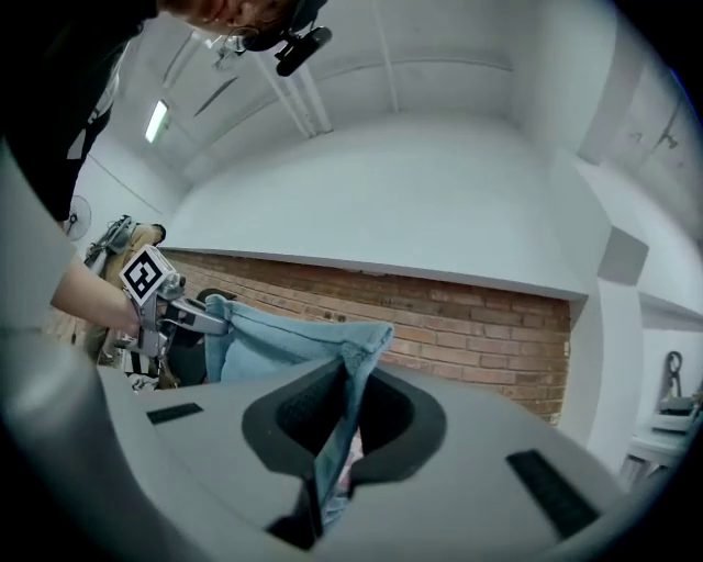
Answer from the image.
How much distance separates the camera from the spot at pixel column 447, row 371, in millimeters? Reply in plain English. The spot at pixel column 447, row 371 is at a depth of 527 millimeters.
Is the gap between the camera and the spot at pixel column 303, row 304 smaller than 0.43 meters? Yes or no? no
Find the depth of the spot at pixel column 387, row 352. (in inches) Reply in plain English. The distance from the camera to the spot at pixel column 387, row 352 is 24.5 inches.
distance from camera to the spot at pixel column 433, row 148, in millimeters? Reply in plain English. The camera is separated from the spot at pixel column 433, row 148 by 814 millimeters.
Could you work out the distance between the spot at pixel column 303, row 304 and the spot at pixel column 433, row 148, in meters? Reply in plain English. The 3D distance between the spot at pixel column 303, row 304 and the spot at pixel column 433, row 148 comes to 1.204 meters.
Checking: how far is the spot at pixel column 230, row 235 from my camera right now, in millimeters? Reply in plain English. From the lens, the spot at pixel column 230, row 235 is about 1066 millimeters away.
